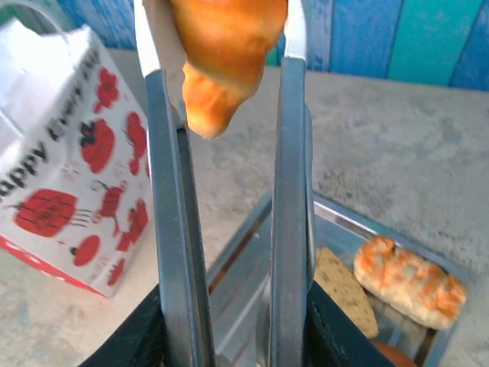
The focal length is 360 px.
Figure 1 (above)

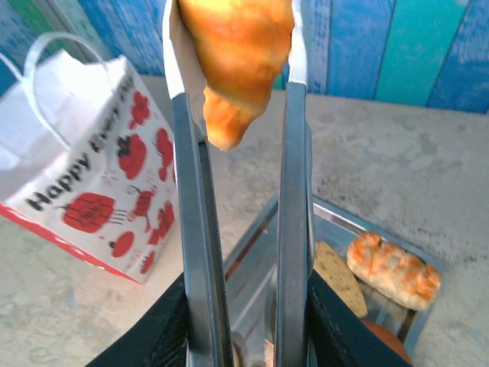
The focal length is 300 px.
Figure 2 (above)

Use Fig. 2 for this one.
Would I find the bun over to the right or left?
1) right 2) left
1) right
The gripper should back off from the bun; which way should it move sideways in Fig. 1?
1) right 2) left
2) left
